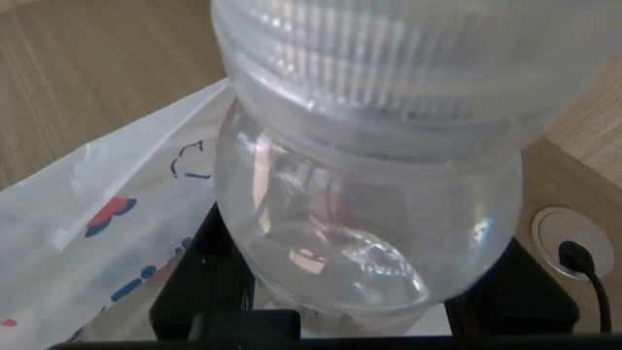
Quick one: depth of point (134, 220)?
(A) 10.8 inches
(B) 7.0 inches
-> B
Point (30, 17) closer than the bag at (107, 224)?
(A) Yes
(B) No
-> B
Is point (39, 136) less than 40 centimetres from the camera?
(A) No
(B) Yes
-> B
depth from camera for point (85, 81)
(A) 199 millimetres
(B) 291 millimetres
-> B
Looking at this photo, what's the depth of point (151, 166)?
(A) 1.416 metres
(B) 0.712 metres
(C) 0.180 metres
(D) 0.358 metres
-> C
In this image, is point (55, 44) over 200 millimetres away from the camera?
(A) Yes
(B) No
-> A
